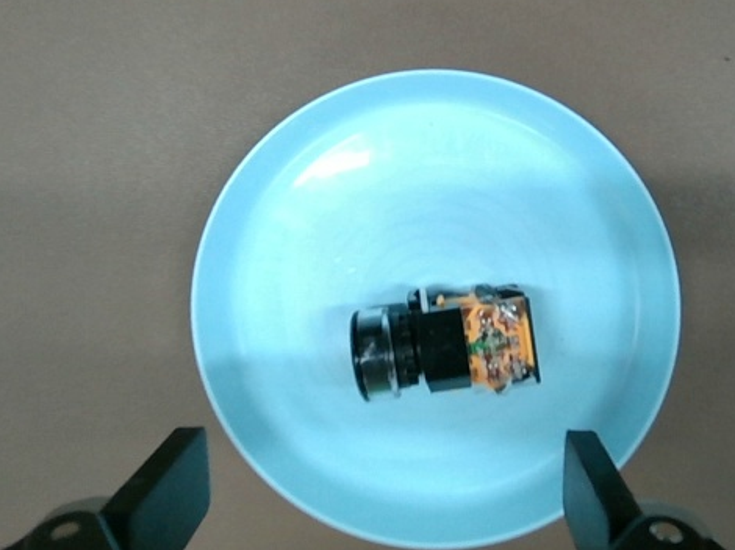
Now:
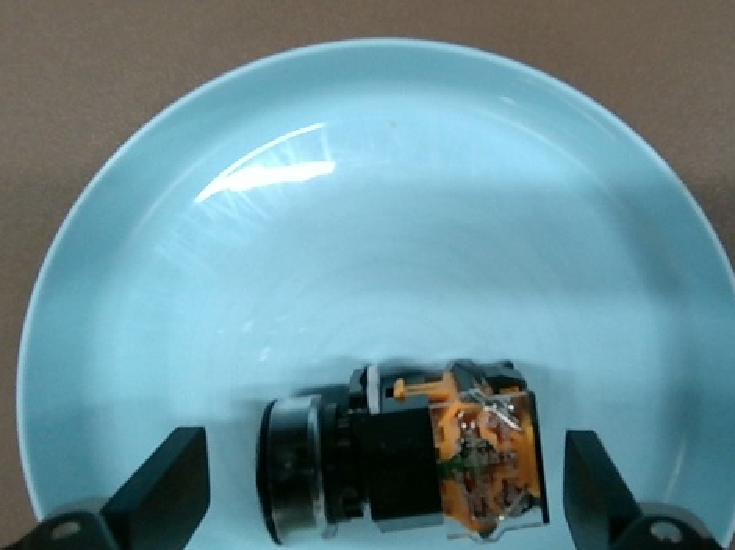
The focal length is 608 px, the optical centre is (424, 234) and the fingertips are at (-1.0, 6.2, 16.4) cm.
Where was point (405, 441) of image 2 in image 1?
[445, 330]
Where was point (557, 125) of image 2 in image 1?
[545, 124]
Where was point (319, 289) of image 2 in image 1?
[384, 237]
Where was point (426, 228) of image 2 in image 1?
[456, 195]
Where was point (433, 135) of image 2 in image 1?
[459, 130]
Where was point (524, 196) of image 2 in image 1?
[523, 171]
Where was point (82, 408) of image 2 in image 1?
[228, 323]
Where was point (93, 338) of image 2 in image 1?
[233, 277]
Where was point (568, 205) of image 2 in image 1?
[554, 177]
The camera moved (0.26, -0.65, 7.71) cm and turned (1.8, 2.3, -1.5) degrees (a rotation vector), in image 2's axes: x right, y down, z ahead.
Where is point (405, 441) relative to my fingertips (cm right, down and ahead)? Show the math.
Match in image 1: (445, 330)
Lens distortion: small
With the camera's turn undone = (445, 330) rotated by (-1.8, -2.3, 1.5) degrees = (418, 350)
Shift in y = 350 − 441 = -91 px
Pixels from centre = 350 − 234 = 116 px
Depth = (focal length × move down − pixels from centre × move ahead) / shift = (608 × (-0.65) − 116 × 7.71) / (-91) = (-395.2 − 894.36) / (-91) = -1289.56 / (-91) = 14.2 cm
Right of the camera = (x − centre x) × depth / focal length = (405 − 424) × 14.2 / 608 = -0.4 cm
Down from the camera = (y − centre y) × depth / focal length = (441 − 234) × 14.2 / 608 = 4.8 cm
From the fingertips = (right, down, depth) − fingertips = (-0.4, 4.8, 14.2) − (-1.0, 6.2, 16.4) = (0.6, -1.4, -2.2) cm
Is that point where the fingertips would close? maybe
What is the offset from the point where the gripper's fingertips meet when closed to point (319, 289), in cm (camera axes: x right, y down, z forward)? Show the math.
Match in image 1: (384, 237)
Lens distortion: small
With the camera's turn undone = (384, 237) rotated by (-1.8, -2.3, 1.5) degrees = (359, 255)
Shift in x = 359 − 319 = 40 px
Pixels from centre = 359 − 424 = -65 px
Depth = (focal length × move right − pixels from centre × move ahead) / shift = (608 × 0.26 − (-65) × 7.71) / 40 = (158.08 − (-501.15)) / 40 = 659.23 / 40 = 16.5 cm
Right of the camera = (x − centre x) × depth / focal length = (319 − 424) × 16.5 / 608 = -2.8 cm
Down from the camera = (y − centre y) × depth / focal length = (289 − 234) × 16.5 / 608 = 1.5 cm
From the fingertips = (right, down, depth) − fingertips = (-2.8, 1.5, 16.5) − (-1.0, 6.2, 16.4) = (-1.8, -4.7, 0.1) cm
Is that point where the fingertips would close? no
